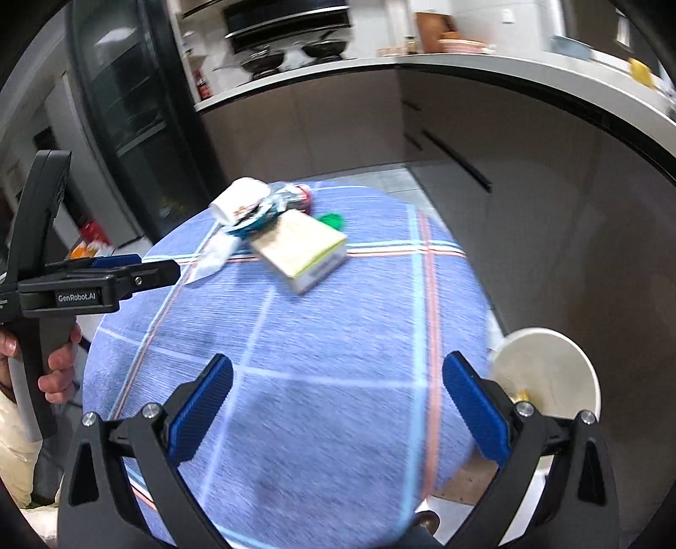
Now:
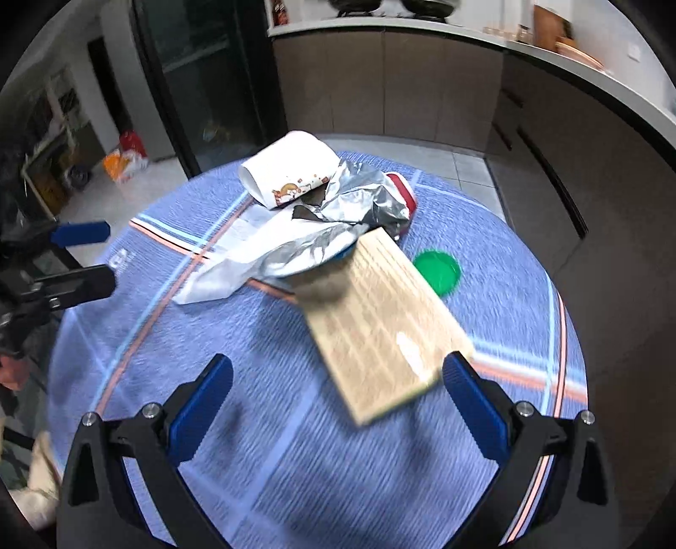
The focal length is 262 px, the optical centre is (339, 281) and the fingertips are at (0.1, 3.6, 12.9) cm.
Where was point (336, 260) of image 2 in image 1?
[271, 226]
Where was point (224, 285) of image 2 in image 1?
[215, 262]
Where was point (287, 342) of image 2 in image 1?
[255, 277]
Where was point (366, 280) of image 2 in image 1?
[286, 228]
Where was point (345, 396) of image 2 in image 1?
[285, 271]
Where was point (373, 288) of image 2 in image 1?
[291, 230]
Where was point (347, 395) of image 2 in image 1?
[286, 270]
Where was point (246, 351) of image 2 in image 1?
[233, 289]
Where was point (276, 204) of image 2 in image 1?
[236, 220]
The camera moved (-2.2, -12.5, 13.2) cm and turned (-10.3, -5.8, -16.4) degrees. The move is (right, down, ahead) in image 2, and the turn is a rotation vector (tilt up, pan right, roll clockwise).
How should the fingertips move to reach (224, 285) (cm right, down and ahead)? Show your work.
In image 1: (215, 262)
Lens distortion: too large to triangulate
Estimated depth ≈ 18.5 cm
Right of the camera ≈ -8.8 cm
Down from the camera ≈ 0.3 cm
Offset = (right, down, depth) - fingertips = (-8.8, 0.3, 18.5) - (0.1, 3.6, 12.9) = (-8.9, -3.3, 5.6) cm
Between the fingers? no
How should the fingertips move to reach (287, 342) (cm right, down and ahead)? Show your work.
In image 1: (255, 277)
Lens distortion: small
With the camera's turn undone = (255, 277) rotated by (10.3, 5.8, 16.4) degrees = (293, 211)
Disparity in y = 211 - 342 = -131 px
Pixels from centre = 211 - 281 = -70 px
Depth = (focal length * move down - pixels from centre * move ahead) / disparity = (262 * (-12.5) - (-70) * 13.2) / (-131) = (-3275 - (-924)) / (-131) = -2351 / (-131) = 17.9 cm
Right of the camera ≈ -3.7 cm
Down from the camera ≈ 4.3 cm
Offset = (right, down, depth) - fingertips = (-3.7, 4.3, 17.9) - (0.1, 3.6, 12.9) = (-3.8, 0.7, 5.0) cm
Between the fingers? no
